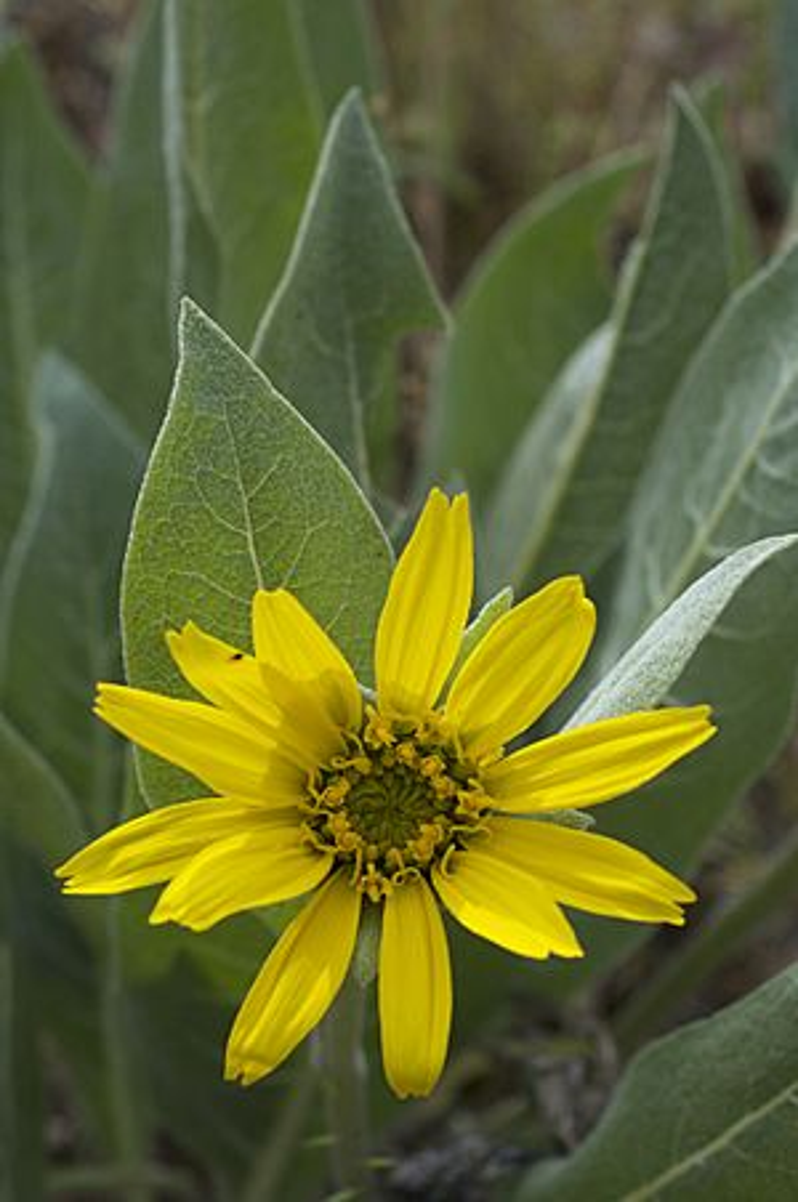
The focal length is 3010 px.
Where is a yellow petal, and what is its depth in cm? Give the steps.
Position in the image: (413, 990)
Edge pixels: (416, 881), (416, 1094)
Size in the image = 1094 - 881 = 213 px
Actual size ~ 2.7 cm
Distance = focal length * actual size / size in the image = 3010 * 2.7 / 213 = 38.2 cm
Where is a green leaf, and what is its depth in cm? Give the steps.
Position in the image: (240, 522)
Edge pixels: (187, 793), (246, 357)
Size in the image = sqrt((246 - 187)**2 + (793 - 357)**2) = 440 px
Actual size ~ 5.9 cm
Distance = focal length * actual size / size in the image = 3010 * 5.9 / 440 = 40.4 cm
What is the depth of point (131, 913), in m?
0.471
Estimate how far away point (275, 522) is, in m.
0.406
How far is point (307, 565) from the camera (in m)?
0.410
